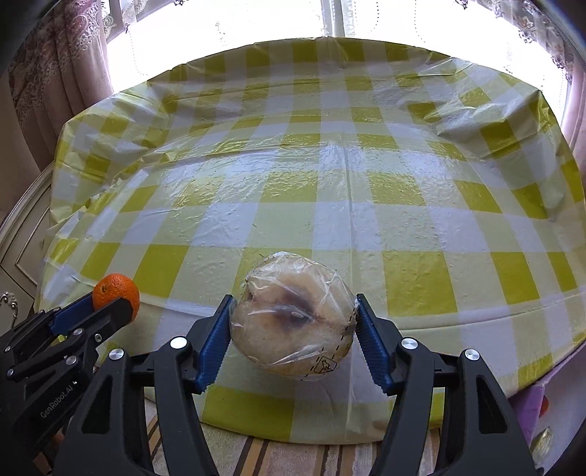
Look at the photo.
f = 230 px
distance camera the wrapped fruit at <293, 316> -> The wrapped fruit at <293, 316> sits 9.6cm from the camera.
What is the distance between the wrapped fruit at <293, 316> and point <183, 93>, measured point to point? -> Straight-line distance, the wrapped fruit at <293, 316> to point <183, 93>: 59.4cm.
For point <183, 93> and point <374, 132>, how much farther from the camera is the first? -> From the viewpoint, point <183, 93> is farther than point <374, 132> by approximately 11.7cm.
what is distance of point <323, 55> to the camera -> The camera is separated from point <323, 55> by 38.7cm.
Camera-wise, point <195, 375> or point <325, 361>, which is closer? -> Of the two, point <195, 375> and point <325, 361>, the one nearest the camera is point <195, 375>.
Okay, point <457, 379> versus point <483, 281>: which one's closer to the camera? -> Checking point <457, 379> against point <483, 281>, the one with less depth is point <457, 379>.
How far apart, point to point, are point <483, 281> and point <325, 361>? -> The direct distance between point <483, 281> and point <325, 361> works out to 15.2cm.
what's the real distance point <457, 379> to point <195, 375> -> Going straight from point <457, 379> to point <195, 375> covers 9.4cm.
